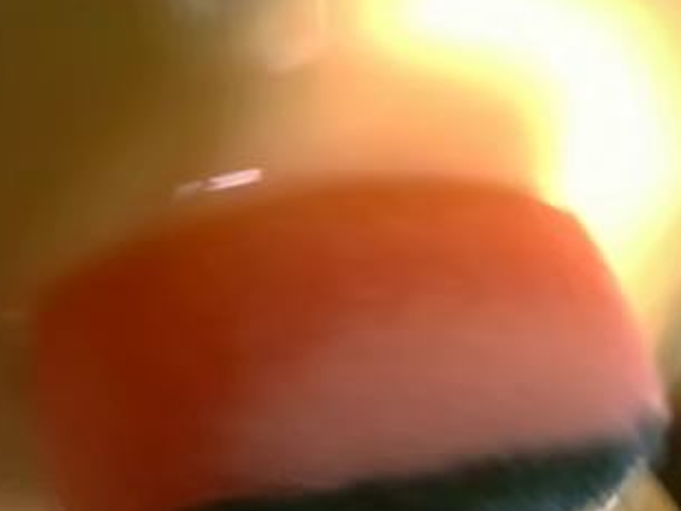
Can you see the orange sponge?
Yes
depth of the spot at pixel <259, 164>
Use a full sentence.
The depth at the spot at pixel <259, 164> is 2.9 in.
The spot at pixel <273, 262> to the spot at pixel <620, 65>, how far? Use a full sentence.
As the crow flies, the spot at pixel <273, 262> to the spot at pixel <620, 65> is 1.7 in.
